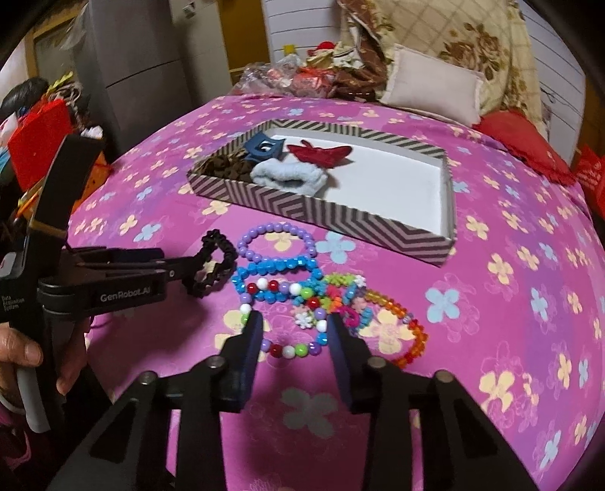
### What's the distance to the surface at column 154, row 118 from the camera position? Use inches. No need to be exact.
40

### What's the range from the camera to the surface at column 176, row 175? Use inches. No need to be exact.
15

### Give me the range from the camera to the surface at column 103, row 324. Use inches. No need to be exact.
7

